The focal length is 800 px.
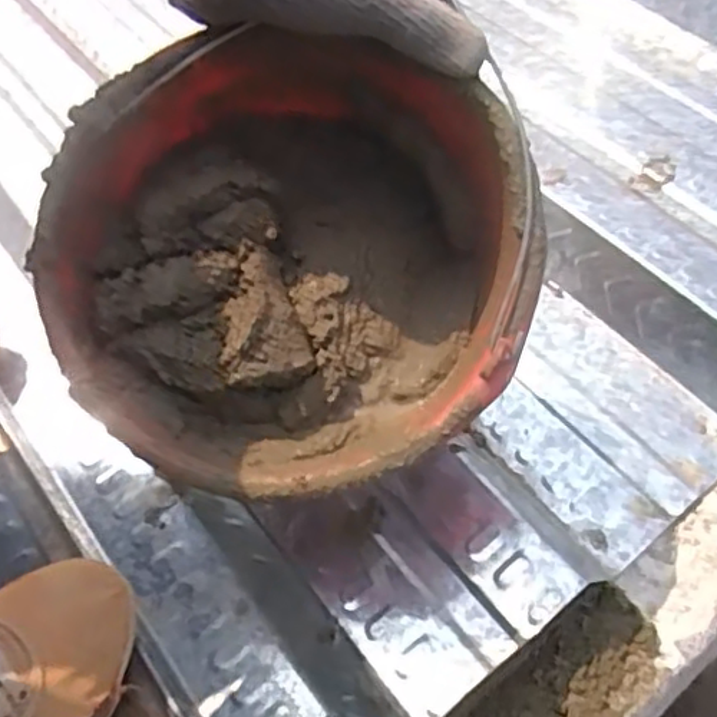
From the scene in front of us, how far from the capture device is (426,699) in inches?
17.13

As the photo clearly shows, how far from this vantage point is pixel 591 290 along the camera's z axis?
61.0 cm

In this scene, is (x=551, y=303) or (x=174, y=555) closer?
(x=174, y=555)

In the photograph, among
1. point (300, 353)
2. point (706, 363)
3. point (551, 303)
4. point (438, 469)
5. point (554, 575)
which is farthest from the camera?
point (551, 303)

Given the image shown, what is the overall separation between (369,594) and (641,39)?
630 mm

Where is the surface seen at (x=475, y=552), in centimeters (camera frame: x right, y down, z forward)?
(7.0, 11.6, 47.2)

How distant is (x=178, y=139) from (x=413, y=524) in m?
0.264

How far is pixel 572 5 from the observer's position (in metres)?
0.822

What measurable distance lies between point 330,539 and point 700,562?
0.783 ft

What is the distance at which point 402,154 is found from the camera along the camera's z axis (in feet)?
1.491

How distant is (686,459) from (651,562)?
0.080m

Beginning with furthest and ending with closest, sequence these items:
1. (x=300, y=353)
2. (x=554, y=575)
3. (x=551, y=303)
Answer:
(x=551, y=303) > (x=554, y=575) > (x=300, y=353)

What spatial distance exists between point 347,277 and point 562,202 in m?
0.256

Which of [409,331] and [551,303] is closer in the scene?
[409,331]

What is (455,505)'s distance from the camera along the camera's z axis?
488mm

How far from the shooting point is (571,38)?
80.5 centimetres

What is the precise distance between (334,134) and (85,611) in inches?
12.35

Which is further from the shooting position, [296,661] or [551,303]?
[551,303]

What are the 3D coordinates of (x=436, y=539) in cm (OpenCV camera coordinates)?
(4.8, 11.0, 48.3)

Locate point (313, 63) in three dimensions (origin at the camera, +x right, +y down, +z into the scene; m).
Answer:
(-0.023, -0.156, 0.424)

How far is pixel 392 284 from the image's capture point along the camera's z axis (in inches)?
18.07

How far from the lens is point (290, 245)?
1.484 ft

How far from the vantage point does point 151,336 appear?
418 millimetres
